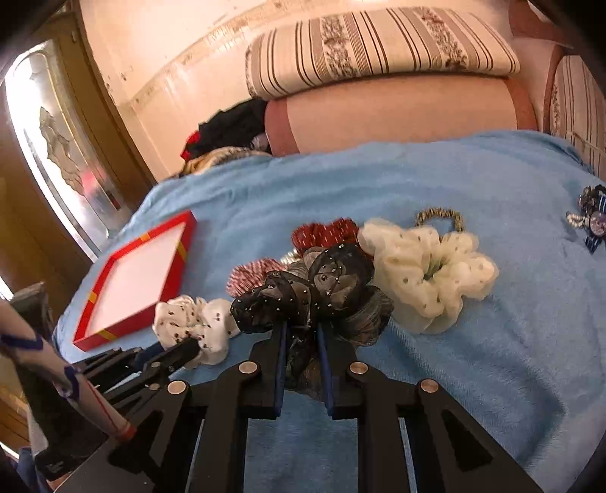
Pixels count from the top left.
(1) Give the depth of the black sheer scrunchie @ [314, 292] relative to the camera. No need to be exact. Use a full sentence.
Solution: The black sheer scrunchie @ [314, 292] has a depth from the camera of 11 centimeters.
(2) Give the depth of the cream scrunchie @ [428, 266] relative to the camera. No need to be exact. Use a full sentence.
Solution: The cream scrunchie @ [428, 266] has a depth from the camera of 17 centimeters.
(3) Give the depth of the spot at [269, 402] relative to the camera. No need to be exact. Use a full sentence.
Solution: The spot at [269, 402] has a depth from the camera of 6 centimeters.
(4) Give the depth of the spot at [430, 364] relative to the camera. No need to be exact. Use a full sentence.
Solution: The spot at [430, 364] has a depth from the camera of 14 centimeters.
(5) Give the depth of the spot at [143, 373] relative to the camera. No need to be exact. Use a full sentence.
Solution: The spot at [143, 373] has a depth from the camera of 12 centimeters.
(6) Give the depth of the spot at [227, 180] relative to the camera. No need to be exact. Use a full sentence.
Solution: The spot at [227, 180] has a depth from the camera of 57 centimeters.
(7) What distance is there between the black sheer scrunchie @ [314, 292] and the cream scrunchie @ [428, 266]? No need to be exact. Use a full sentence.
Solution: Taking depth into account, the black sheer scrunchie @ [314, 292] and the cream scrunchie @ [428, 266] are 12 centimeters apart.
